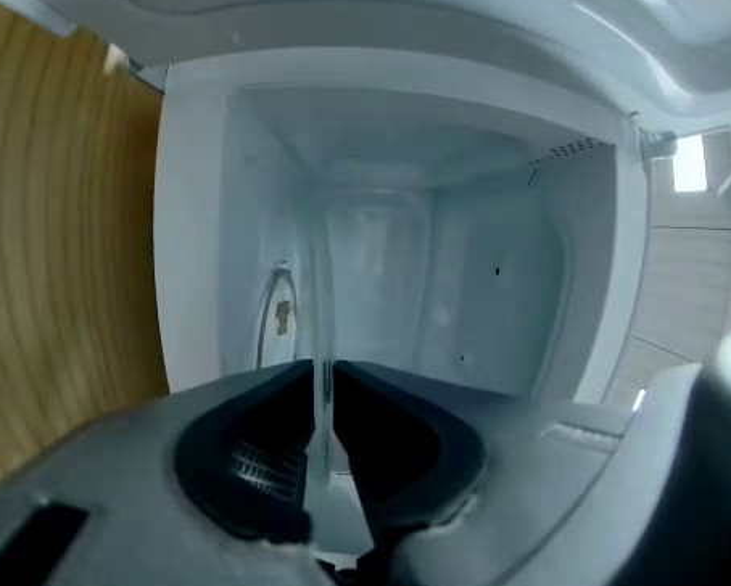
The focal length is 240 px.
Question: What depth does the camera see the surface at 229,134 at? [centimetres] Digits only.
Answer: 6

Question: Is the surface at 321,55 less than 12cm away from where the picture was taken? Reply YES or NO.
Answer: YES

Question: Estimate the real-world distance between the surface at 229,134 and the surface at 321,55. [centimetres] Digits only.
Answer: 4

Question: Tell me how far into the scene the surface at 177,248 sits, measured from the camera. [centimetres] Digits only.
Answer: 7

